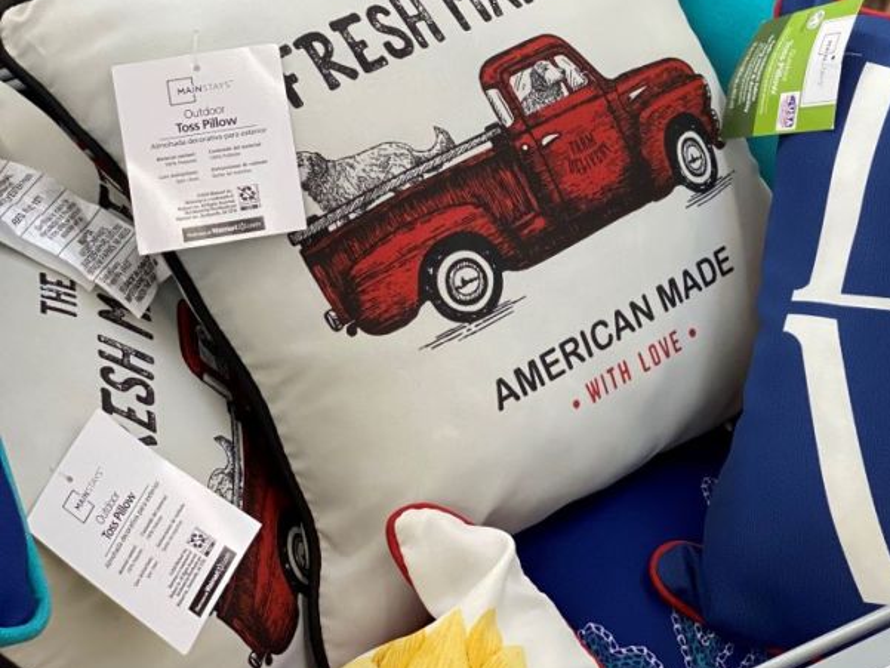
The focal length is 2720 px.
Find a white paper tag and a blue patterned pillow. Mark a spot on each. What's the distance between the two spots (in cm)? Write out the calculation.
White paper tag: at (139, 530), depth ≈ 139.1 cm
Blue patterned pillow: at (673, 637), depth ≈ 149.2 cm
Gap in the image plane ≈ 27.7 cm
Depth gap = 149.2 - 139.1 = 10.1 cm
Distance = √(gap in the image plane² + depth gap²) = √(27.7² + 10.1²) = 29.5 cm
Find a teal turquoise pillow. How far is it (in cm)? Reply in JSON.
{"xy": [729, 24], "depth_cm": 169.5}
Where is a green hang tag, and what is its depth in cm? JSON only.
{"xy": [791, 73], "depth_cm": 154.1}
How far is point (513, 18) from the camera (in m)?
1.526
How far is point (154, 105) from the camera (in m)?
1.431
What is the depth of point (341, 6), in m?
1.482
